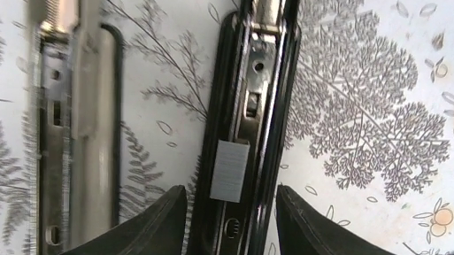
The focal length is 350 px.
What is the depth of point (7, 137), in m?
0.174
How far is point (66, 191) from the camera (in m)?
0.152
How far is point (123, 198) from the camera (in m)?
0.182
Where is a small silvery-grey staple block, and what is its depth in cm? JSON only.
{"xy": [232, 154], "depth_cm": 14.5}
